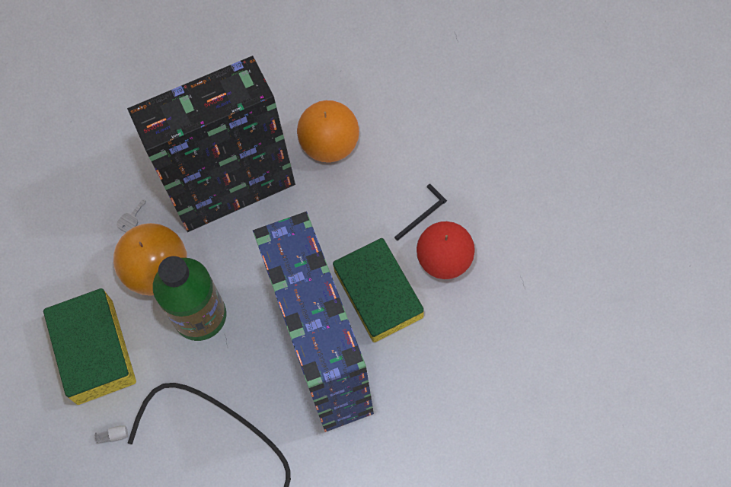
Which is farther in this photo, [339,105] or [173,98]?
[339,105]

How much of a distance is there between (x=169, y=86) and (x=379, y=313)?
16.76 inches

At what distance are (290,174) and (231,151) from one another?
0.123m

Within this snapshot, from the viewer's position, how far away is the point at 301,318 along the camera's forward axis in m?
0.978

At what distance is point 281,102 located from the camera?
1.299 metres

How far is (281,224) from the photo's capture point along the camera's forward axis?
101.9 cm

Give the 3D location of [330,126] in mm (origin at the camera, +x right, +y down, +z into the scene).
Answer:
(-42, -139, 1203)

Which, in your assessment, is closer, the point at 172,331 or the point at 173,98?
the point at 173,98

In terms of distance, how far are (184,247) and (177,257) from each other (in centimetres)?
11.9

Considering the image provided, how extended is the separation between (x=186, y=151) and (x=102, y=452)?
35.1 cm

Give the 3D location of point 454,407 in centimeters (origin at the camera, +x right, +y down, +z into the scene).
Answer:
(10.0, 18.3, 113.2)

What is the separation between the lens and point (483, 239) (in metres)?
1.211

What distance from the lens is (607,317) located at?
1.165 m

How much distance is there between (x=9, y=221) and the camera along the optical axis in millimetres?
1249

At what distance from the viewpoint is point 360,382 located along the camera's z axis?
1.001 m

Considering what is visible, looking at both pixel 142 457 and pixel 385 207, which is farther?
pixel 385 207

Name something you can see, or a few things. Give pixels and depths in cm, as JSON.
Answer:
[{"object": "plug", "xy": [111, 434], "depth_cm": 112.4}, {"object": "bottle", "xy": [189, 297], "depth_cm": 107.7}]

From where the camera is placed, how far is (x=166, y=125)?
105.2 centimetres
